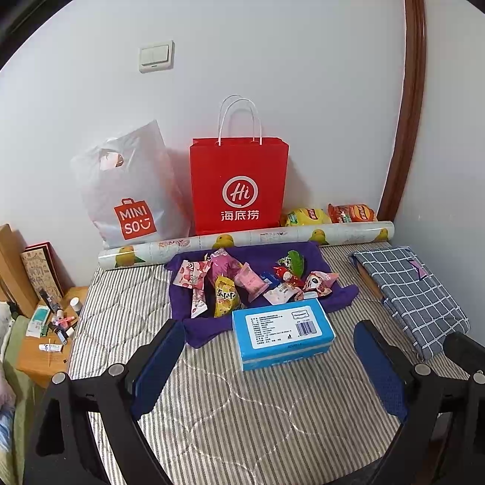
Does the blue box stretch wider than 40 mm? Yes
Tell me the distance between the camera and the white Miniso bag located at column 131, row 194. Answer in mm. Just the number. 420
